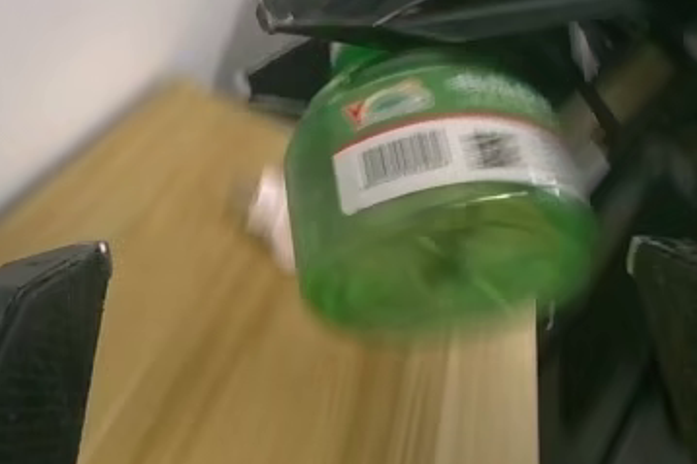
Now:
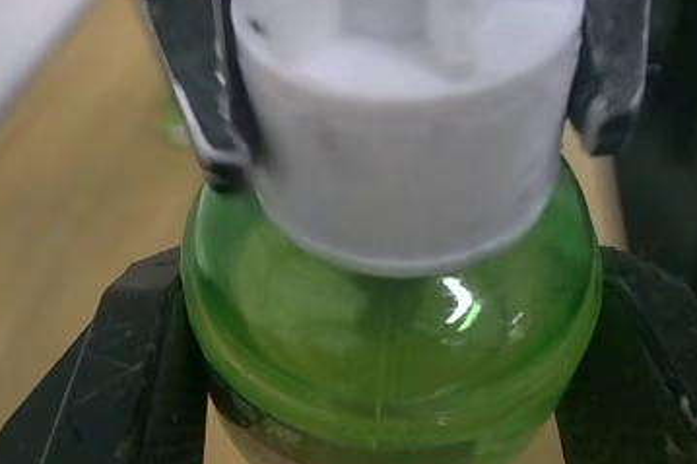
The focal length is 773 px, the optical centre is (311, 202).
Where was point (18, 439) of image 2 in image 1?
on the gripper
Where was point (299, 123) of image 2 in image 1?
moved
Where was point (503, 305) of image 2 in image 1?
moved
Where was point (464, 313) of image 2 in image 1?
moved
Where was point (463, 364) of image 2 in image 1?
moved
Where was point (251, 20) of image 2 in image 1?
moved
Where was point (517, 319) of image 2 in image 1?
moved
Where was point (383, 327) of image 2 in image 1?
moved
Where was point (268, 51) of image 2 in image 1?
moved
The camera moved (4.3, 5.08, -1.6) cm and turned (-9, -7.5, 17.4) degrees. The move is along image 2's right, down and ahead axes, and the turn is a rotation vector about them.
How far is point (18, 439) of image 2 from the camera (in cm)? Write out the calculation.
Same point in image 1: it moves with the camera, so can't triangulate
Depth ≈ 6.2 cm
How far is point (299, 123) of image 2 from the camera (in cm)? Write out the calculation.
Same point in image 1: it moved, so can't triangulate
Depth ≈ 5.6 cm
